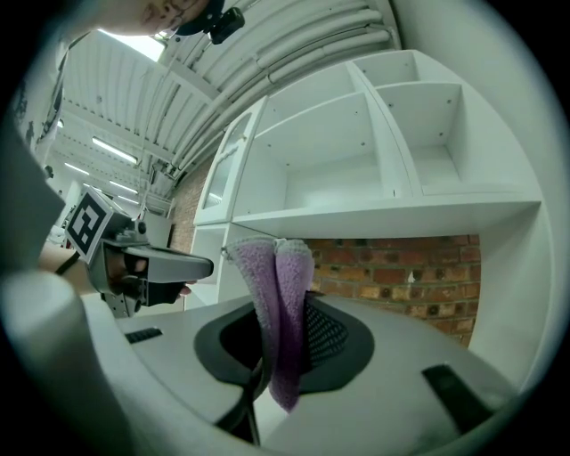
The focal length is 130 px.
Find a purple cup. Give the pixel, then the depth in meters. not in the image
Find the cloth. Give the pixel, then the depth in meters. (280, 303), 0.08 metres
